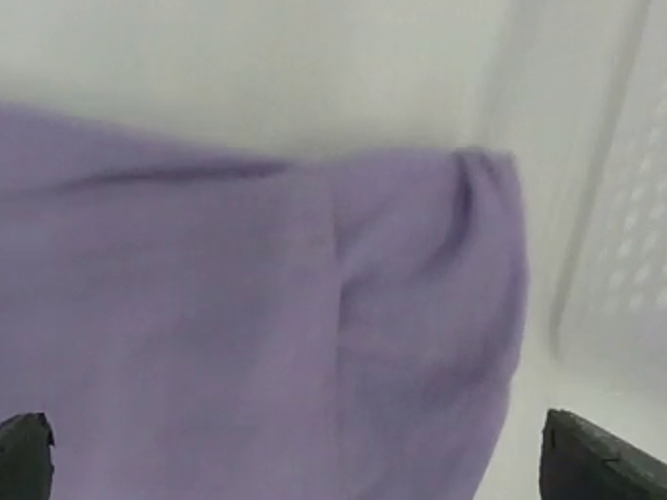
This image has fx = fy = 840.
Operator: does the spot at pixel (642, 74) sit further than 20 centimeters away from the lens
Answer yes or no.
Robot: Yes.
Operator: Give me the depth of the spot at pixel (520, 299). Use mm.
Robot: 259 millimeters.
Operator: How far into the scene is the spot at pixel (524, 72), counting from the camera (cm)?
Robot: 31.3 centimeters.
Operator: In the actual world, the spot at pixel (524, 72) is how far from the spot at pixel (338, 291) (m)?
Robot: 0.114 meters.
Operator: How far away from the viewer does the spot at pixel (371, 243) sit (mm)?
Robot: 259 millimeters.
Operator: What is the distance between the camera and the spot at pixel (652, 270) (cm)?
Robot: 26.6 centimeters.
